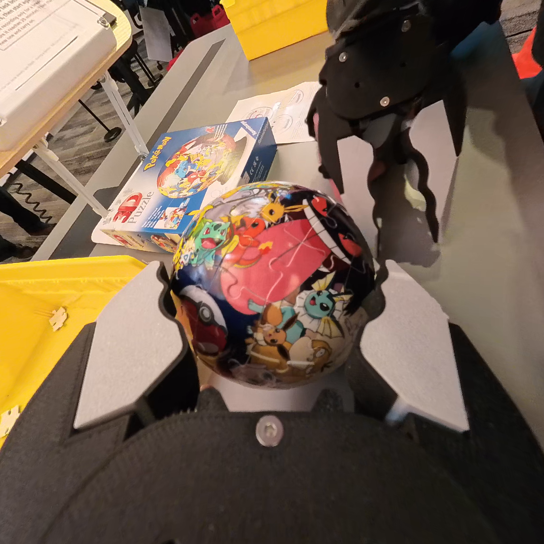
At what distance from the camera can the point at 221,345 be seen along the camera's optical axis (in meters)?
0.106

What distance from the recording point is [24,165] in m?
1.435

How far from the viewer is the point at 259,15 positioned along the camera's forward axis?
1.482ft

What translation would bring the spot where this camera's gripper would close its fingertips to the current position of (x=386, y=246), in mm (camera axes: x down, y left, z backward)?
(-14, -107, -73)

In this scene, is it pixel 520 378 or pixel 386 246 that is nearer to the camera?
pixel 520 378

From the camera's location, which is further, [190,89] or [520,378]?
[190,89]

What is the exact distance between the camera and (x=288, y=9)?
439mm

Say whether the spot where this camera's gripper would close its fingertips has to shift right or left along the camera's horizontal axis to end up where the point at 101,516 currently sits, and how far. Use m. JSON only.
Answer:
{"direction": "left", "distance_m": 0.029}

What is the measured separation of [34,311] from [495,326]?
512 mm

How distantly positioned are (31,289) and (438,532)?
0.411 m

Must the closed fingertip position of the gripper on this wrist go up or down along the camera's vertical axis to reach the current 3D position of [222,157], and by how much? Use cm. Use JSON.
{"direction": "up", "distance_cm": 13.5}

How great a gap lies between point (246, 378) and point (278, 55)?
640 millimetres

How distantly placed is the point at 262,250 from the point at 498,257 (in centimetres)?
19.8

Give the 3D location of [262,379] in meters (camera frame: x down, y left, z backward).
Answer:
(0.053, 0.005, -0.112)

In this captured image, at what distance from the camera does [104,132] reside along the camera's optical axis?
2.900 metres

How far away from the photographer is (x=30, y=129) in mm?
234

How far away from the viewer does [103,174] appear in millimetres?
524

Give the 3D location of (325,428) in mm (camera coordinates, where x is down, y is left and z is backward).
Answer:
(34, -11, -49)

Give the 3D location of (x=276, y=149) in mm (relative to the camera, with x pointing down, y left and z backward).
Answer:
(-181, -6, -337)

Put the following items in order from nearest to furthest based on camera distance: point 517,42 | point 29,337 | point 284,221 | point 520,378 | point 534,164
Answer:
point 284,221, point 520,378, point 534,164, point 29,337, point 517,42

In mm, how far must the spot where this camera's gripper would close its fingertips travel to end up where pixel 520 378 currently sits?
175

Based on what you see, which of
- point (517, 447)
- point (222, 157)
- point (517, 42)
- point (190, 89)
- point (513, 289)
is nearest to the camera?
point (517, 447)

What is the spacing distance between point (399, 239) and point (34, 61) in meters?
0.429

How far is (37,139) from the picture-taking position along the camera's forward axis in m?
0.242

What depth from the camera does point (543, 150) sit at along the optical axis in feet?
0.670

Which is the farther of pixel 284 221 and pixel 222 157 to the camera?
pixel 222 157

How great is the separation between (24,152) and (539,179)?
1.588 ft
